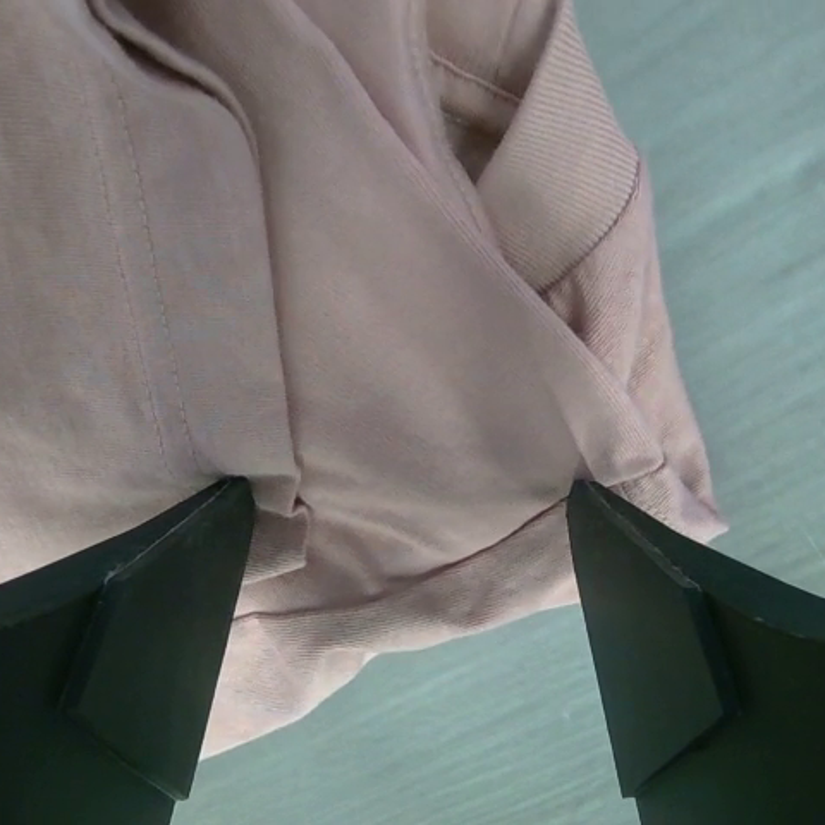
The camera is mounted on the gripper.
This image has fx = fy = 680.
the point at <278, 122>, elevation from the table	0 in
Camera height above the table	5 in
